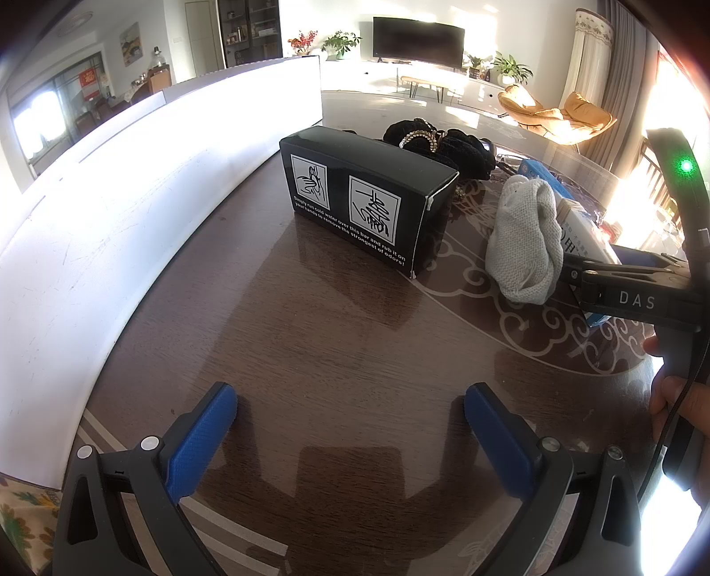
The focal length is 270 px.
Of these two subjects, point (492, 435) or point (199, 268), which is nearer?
point (492, 435)

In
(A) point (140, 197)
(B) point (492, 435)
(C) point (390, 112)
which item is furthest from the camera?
(C) point (390, 112)

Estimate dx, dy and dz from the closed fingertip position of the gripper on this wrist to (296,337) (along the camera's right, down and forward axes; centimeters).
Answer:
(-2.4, -1.9, 0.2)

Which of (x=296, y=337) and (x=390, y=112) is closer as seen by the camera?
(x=296, y=337)

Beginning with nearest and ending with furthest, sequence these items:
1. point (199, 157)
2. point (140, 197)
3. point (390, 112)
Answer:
point (140, 197), point (199, 157), point (390, 112)

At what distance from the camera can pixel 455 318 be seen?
0.14 meters

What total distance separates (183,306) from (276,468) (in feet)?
0.35

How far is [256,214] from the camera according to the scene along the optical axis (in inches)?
7.50

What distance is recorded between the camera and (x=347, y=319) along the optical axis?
0.14 m

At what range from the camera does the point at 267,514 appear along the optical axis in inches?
3.38

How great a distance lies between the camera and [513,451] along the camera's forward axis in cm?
6.3

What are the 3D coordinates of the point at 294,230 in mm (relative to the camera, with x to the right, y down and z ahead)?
(-35, -50, 177)

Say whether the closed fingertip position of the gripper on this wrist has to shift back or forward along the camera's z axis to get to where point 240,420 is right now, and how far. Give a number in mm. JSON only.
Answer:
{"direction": "back", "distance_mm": 22}

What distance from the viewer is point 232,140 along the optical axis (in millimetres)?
183

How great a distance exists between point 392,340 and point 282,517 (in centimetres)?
9.6

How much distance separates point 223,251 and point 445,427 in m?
0.17

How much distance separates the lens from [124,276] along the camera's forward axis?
12.6 cm

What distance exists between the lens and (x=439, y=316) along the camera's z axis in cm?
13.6

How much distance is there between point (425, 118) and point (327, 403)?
1.435 feet

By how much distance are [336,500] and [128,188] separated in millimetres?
189

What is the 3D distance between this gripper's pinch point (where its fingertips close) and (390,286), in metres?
0.05

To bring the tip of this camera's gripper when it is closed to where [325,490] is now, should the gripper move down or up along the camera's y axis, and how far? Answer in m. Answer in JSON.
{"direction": "down", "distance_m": 0.040}

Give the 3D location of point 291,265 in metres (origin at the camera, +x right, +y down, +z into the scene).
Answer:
(-0.032, -0.023, 0.159)

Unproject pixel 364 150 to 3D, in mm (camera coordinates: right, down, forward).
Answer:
(10, -81, 128)

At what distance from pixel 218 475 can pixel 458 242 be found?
0.622 ft

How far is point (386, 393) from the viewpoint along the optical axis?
11.5 centimetres

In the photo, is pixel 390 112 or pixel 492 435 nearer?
pixel 492 435
